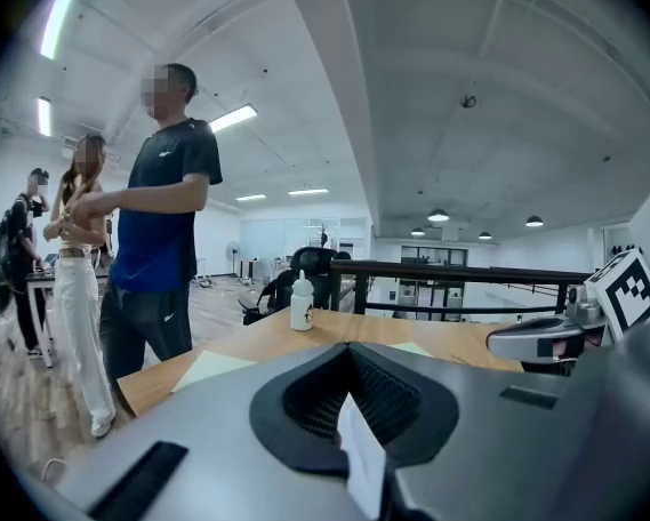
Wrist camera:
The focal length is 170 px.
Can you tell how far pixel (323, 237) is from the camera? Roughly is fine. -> The camera is 384 centimeters from pixel (323, 237).
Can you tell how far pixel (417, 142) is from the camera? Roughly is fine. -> The camera is 278 centimeters from pixel (417, 142).
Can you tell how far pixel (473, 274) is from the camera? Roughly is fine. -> The camera is 72 centimeters from pixel (473, 274).
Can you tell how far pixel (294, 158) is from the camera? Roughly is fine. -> The camera is 400 centimeters from pixel (294, 158).
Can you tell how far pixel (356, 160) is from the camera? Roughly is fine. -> The camera is 186 centimeters from pixel (356, 160).
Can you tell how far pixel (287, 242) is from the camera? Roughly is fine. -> The camera is 559 centimeters from pixel (287, 242).
